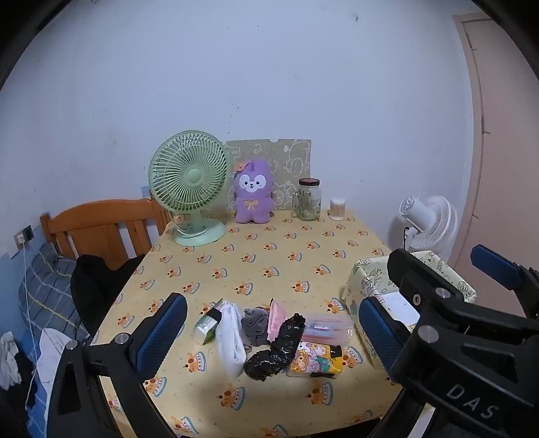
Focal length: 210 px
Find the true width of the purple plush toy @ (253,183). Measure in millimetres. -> 127 millimetres.
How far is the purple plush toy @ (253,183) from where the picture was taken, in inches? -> 27.1 inches.
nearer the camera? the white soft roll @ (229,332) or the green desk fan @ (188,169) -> The white soft roll.
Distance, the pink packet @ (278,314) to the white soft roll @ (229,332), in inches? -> 3.9 inches.
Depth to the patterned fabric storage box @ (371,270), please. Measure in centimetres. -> 32.8 centimetres.
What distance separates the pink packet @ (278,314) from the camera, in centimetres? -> 31.8 centimetres.
